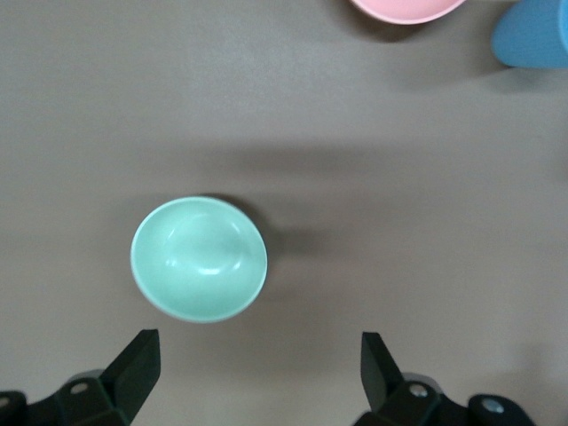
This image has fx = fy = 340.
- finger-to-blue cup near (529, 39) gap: 31.0 cm
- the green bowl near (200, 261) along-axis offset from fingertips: 22.7 cm
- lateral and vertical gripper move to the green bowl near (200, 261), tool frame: 8.5 cm left, 2.0 cm down
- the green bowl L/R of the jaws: left
